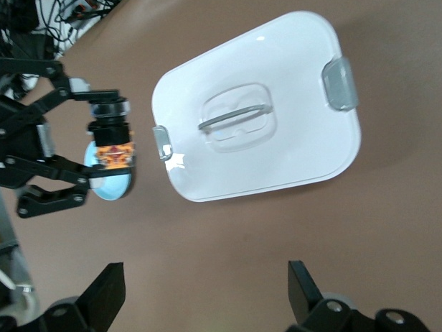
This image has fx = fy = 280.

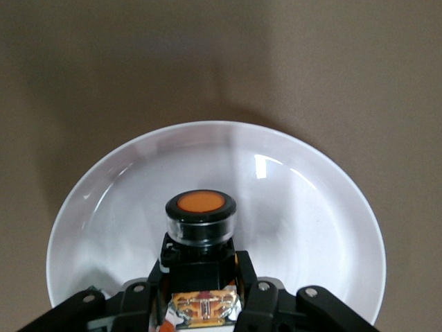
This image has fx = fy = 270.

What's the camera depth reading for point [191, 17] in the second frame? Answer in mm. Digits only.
132

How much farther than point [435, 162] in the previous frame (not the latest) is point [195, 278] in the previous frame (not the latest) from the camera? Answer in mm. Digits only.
283

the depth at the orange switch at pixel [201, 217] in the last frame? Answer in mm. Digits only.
118

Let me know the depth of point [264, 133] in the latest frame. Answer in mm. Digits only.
130

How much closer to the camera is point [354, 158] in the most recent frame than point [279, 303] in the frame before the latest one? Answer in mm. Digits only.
466

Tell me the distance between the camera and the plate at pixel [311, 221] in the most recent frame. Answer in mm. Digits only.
152

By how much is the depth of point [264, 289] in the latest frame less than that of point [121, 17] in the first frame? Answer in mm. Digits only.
618

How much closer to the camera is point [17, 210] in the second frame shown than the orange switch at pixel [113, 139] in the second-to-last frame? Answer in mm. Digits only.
131

